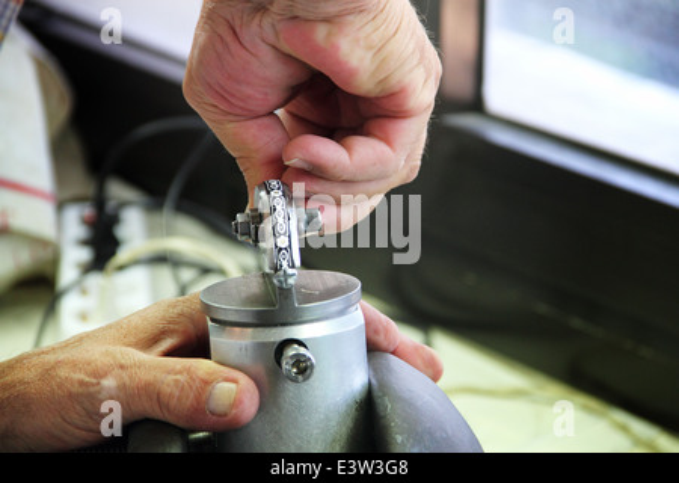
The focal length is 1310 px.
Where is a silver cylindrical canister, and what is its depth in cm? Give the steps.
Pixel: (294, 359)
Edges: (263, 273), (329, 452)
Size in the image = sqrt((329 - 263)^2 + (452 - 273)^2) = 191 px
True size: about 7.4 cm
Distance = focal length * true size / size in the image = 1310 * 7.4 / 191 = 50.8 cm
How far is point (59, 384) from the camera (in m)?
0.557
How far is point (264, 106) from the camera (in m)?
0.605
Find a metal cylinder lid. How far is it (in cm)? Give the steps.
Pixel: (281, 301)
Edges: (202, 304), (359, 293)
Size in the image = sqrt((359 - 202)^2 + (304 - 293)^2) = 157 px
True size: about 6.1 cm
Distance = focal length * true size / size in the image = 1310 * 6.1 / 157 = 50.9 cm
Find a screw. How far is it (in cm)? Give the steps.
Pixel: (296, 363)
Edges: (290, 343), (304, 381)
Size in the image = sqrt((304 - 290)^2 + (381 - 343)^2) = 40 px
True size: about 1.5 cm
Distance = focal length * true size / size in the image = 1310 * 1.5 / 40 = 49.1 cm
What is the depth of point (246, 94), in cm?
59.4
